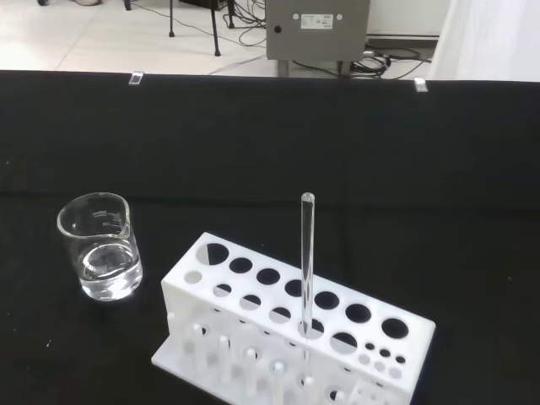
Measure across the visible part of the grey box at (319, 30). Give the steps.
Actual span ≈ 45.8 cm
Opposite edges: (267, 30), (366, 30)
Span in the image = 366 - 267 = 99 px
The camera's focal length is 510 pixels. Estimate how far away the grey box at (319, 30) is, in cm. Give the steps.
Depth = focal length · actual span / span in the image = 510 · 45.8 / 99 = 235.9 cm
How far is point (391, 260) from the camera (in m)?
0.597
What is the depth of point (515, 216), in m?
0.656
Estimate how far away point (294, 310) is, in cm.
43.4
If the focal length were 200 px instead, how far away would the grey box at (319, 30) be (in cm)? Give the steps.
Depth = focal length · actual span / span in the image = 200 · 45.8 / 99 = 92.5 cm
